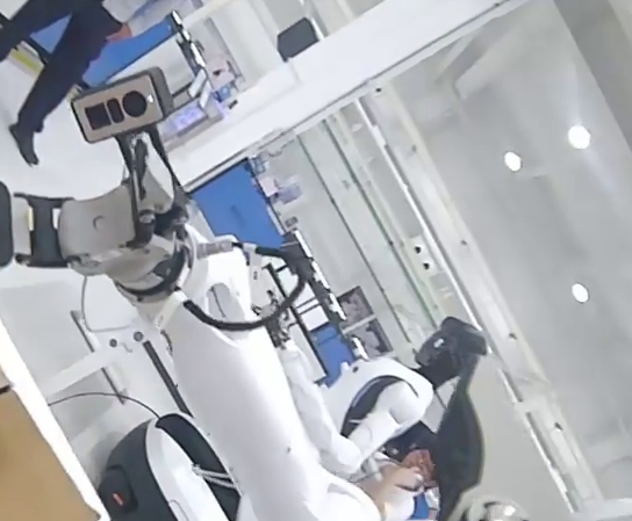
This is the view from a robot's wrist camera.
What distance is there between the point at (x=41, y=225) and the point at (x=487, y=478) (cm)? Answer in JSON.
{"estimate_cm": 32.1}
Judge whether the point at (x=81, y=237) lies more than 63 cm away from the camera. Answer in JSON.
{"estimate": false}
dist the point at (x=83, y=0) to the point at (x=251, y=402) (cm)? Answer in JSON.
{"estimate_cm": 287.8}
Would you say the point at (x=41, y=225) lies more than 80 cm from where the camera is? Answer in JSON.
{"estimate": false}
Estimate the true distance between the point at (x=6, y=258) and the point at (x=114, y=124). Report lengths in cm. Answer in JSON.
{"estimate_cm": 13.0}
